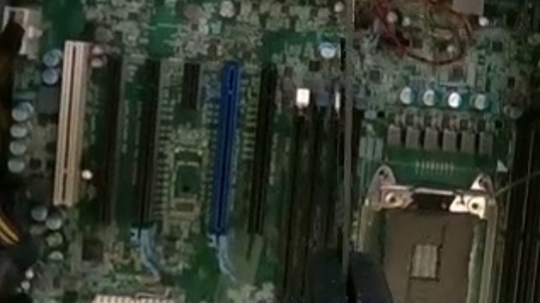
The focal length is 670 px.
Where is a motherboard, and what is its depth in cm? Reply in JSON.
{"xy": [179, 121], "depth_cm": 36.6}
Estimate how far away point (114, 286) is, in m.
0.369
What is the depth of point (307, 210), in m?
0.370
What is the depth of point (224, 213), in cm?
36.2
